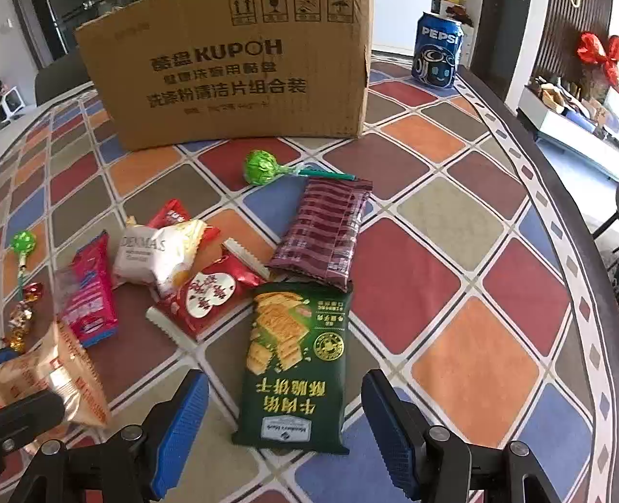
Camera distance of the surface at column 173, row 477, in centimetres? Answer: Depth: 6.0 cm.
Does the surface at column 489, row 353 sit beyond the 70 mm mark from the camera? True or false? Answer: True.
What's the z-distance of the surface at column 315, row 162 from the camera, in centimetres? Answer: It's 22.8 cm away.
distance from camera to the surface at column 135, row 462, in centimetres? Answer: It's 5.3 cm away.
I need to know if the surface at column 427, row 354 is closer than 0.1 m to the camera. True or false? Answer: False.
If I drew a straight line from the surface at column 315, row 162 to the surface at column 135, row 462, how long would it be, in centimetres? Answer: I get 22.1 cm.
